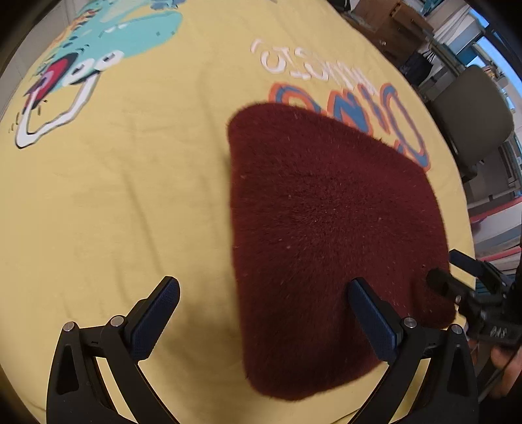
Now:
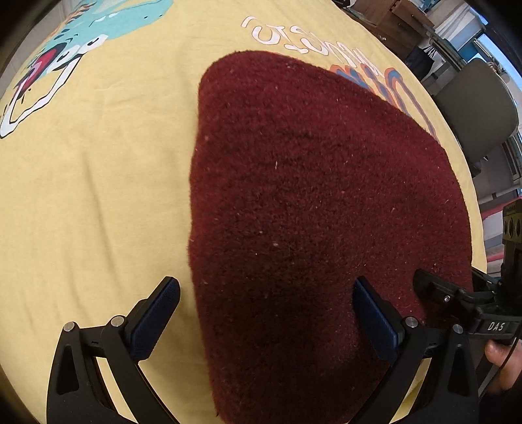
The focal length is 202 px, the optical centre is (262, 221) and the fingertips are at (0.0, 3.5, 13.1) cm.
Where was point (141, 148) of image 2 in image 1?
[179, 175]
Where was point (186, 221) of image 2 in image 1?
[222, 233]
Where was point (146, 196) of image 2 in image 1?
[188, 214]
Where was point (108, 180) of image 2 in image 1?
[152, 201]
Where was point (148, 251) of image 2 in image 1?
[190, 255]
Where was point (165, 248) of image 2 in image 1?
[204, 252]
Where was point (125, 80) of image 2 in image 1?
[153, 107]
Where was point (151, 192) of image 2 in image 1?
[192, 211]
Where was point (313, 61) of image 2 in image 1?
[314, 90]
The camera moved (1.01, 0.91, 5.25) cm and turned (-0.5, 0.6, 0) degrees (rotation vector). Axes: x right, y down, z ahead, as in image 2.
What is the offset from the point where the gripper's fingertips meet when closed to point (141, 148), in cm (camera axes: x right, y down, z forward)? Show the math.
In image 1: (179, 175)
Lens distortion: too large to triangulate
Estimated depth ≈ 12.9 cm
Right of the camera ≈ -9.4 cm
Down from the camera ≈ -5.6 cm
From the fingertips = (right, down, depth) − fingertips = (-9.4, -5.6, 12.9) − (0.0, 3.5, 13.1) = (-9.4, -9.1, -0.2) cm
Between the fingers? no
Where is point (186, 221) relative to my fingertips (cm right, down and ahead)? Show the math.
In image 1: (222, 233)
Lens distortion: too large to triangulate
Estimated depth ≈ 12.5 cm
Right of the camera ≈ -5.0 cm
Down from the camera ≈ 0.1 cm
From the fingertips = (right, down, depth) − fingertips = (-5.0, 0.1, 12.5) − (0.0, 3.5, 13.1) = (-5.0, -3.4, -0.6) cm
Between the fingers? no
